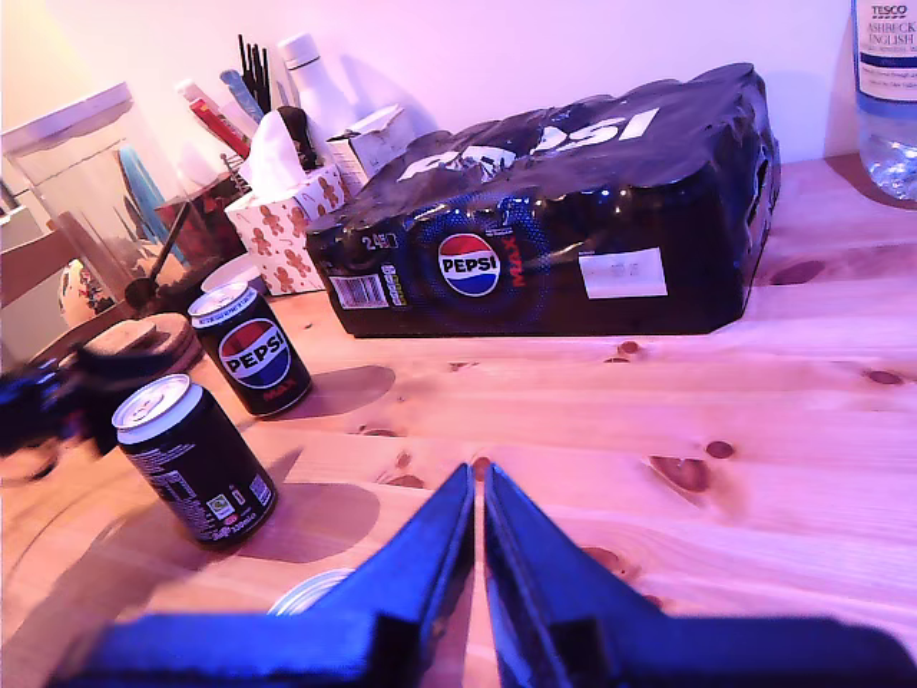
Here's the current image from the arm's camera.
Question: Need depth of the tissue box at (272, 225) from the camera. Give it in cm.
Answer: 77.3

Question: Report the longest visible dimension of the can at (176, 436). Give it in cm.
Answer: 12.5

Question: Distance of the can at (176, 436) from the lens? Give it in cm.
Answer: 41.9

